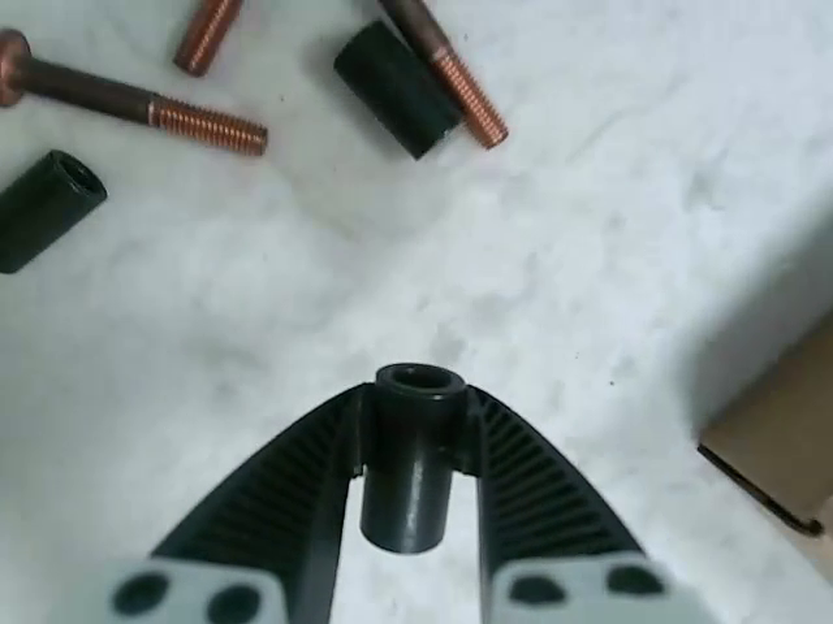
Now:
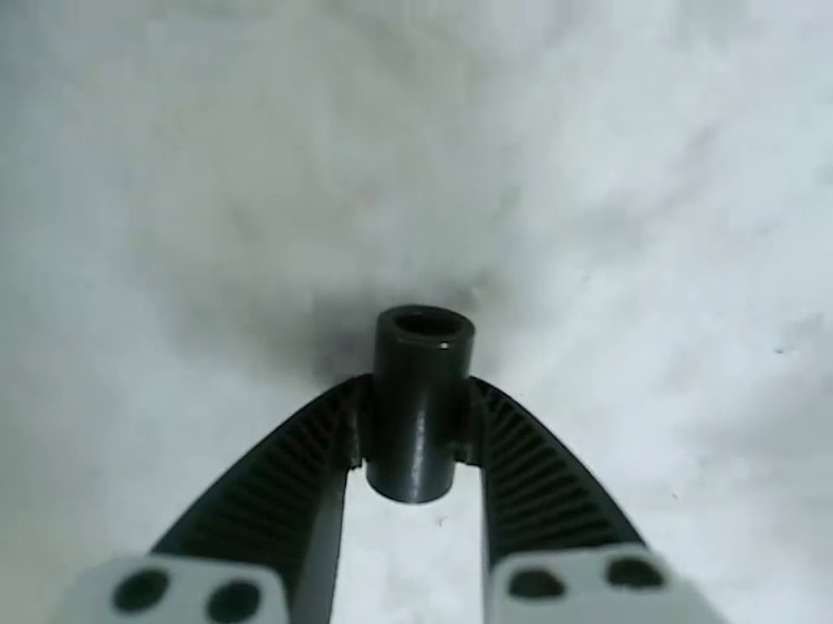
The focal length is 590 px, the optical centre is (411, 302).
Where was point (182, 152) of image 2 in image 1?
[221, 275]
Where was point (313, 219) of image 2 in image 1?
[304, 306]
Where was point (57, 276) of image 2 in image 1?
[146, 360]
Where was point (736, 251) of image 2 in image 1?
[572, 296]
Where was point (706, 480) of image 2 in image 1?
[588, 451]
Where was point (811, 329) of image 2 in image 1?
[633, 339]
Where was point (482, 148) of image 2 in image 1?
[403, 252]
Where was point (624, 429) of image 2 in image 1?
hidden
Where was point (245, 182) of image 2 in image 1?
[260, 289]
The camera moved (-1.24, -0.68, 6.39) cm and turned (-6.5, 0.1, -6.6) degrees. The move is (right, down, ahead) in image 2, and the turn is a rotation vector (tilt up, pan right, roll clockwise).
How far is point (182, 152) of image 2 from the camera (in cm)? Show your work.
Same point in image 1: (221, 275)
Lens distortion: small
Without the rotation = (221, 275) rotated by (6.5, -0.1, 6.6) degrees = (226, 185)
Parallax in x = 226 - 182 = 44 px
Pixels from centre = 226 - 411 = -185 px
Depth = (focal length * move right - pixels from centre * move ahead) / parallax = (590 * (-1.24) - (-185) * 6.39) / 44 = (-731.6 - (-1182.15)) / 44 = 450.55 / 44 = 10.2 cm
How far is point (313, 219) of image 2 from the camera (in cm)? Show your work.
Same point in image 1: (304, 306)
Lens distortion: small
Without the rotation = (304, 306) rotated by (6.5, -0.1, 6.6) degrees = (306, 226)
Parallax in x = 306 - 313 = -7 px, too small to triangulate
Depth: about 10.9 cm
